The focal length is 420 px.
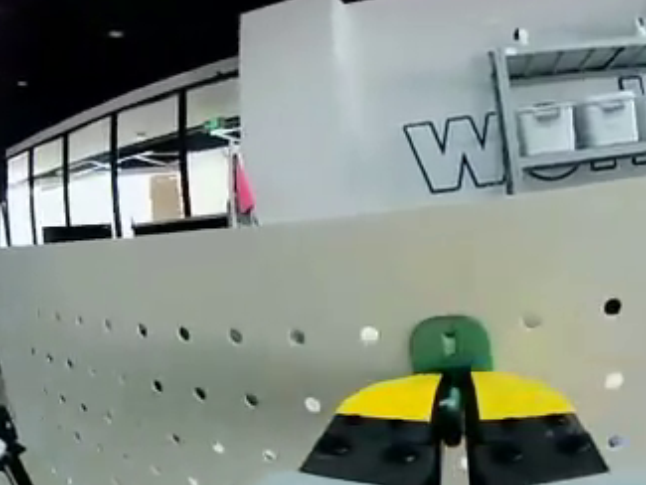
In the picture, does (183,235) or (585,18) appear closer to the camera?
(183,235)

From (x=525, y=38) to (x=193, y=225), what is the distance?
283.5cm

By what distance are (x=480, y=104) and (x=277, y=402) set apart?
2.571 metres

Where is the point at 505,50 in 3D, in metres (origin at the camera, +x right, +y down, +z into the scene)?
(0.866, -0.940, 1.755)

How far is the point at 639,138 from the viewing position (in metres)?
1.585

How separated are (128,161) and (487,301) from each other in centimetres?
458.9

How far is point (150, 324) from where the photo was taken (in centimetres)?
15.8

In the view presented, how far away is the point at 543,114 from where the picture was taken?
1.725 m

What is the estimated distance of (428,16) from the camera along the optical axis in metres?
2.398

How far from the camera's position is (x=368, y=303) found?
12.3 centimetres

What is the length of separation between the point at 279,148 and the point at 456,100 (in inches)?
46.17

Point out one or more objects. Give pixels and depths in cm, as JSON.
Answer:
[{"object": "green hook", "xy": [450, 346], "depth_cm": 11.7}]

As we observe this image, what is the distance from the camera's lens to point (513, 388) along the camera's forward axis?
96 millimetres

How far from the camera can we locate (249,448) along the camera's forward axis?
0.484ft

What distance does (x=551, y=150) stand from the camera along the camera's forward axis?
1741mm

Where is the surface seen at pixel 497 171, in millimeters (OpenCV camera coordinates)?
(1053, -421, 2357)

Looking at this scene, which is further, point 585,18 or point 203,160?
point 203,160
